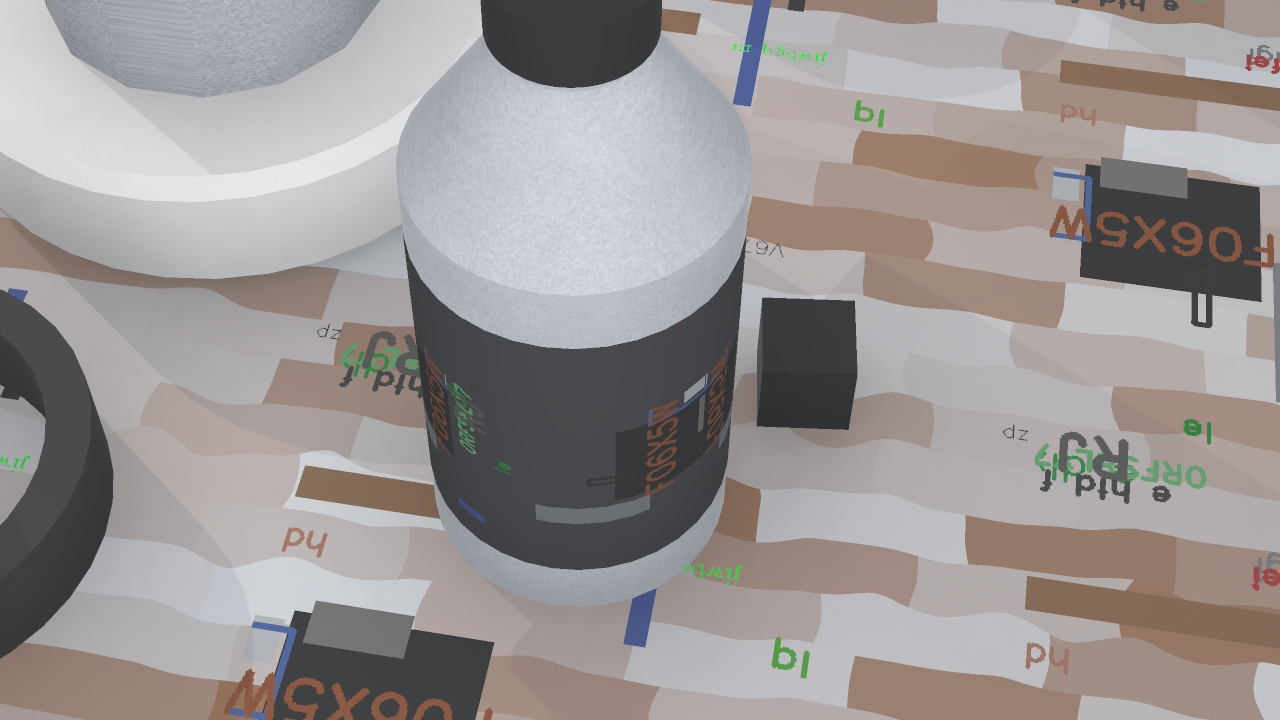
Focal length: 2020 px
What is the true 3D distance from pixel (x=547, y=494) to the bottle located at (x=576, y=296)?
0.062 m
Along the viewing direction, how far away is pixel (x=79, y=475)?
0.416 m
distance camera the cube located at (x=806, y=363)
0.440 m
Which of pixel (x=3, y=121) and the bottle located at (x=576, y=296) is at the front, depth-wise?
the bottle located at (x=576, y=296)
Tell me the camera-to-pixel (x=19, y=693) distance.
0.412 m
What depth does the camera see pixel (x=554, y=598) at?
0.424 m
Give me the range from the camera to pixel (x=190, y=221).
0.458 m
